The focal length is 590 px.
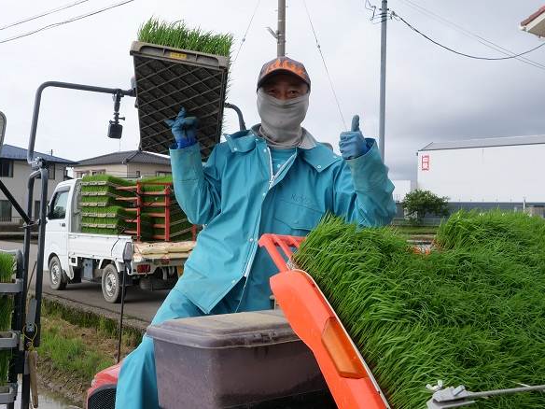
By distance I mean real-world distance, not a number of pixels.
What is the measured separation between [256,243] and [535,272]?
3.74 ft

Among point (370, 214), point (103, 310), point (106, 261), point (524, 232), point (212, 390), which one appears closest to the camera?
point (212, 390)

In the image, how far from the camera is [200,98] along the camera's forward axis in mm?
3049

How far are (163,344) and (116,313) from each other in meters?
7.65

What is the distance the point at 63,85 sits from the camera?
310 centimetres

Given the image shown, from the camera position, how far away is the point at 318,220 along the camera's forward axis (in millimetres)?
2634

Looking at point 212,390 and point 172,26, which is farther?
point 172,26

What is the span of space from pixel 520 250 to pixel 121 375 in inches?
57.0

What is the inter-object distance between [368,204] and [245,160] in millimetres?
672

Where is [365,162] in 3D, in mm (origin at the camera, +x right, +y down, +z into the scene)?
(351, -157, 2245)

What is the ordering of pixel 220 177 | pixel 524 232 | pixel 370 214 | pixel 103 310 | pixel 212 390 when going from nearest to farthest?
pixel 212 390, pixel 524 232, pixel 370 214, pixel 220 177, pixel 103 310

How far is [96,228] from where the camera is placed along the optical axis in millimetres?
12101

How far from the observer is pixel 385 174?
2350 millimetres

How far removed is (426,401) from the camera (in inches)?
47.0

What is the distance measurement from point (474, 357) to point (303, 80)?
1.75m

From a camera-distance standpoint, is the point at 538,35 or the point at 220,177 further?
the point at 538,35

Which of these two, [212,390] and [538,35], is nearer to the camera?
[212,390]

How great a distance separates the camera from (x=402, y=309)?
1366 mm

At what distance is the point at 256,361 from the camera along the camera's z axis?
1705 millimetres

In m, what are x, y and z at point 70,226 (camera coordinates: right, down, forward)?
(-4.34, 0.47, 12.50)

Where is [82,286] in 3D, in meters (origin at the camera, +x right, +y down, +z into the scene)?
(-4.38, 1.88, 13.45)

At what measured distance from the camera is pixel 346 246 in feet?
5.06

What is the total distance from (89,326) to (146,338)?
273 inches
